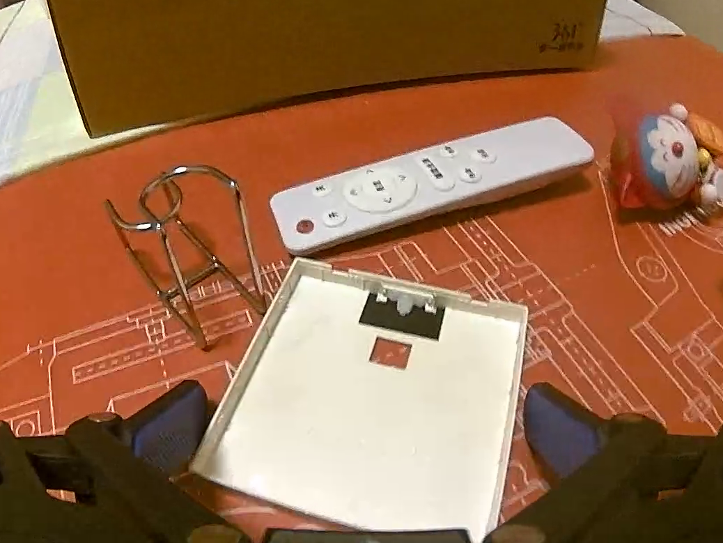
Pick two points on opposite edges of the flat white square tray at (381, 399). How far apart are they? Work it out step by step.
Actual span: about 8.8 cm
Edge pixels: (236, 373), (513, 432)
Span in the image = sqrt((513 - 236)^2 + (432 - 373)^2) = 283 px
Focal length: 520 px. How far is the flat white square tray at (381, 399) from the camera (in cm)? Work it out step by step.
Distance = focal length * actual span / span in the image = 520 * 8.8 / 283 = 16.2 cm
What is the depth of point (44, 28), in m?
0.410
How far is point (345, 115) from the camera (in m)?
0.279
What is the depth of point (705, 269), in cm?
19.7
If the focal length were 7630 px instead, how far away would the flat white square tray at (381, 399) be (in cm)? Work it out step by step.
Distance = focal length * actual span / span in the image = 7630 * 8.8 / 283 = 237.3 cm
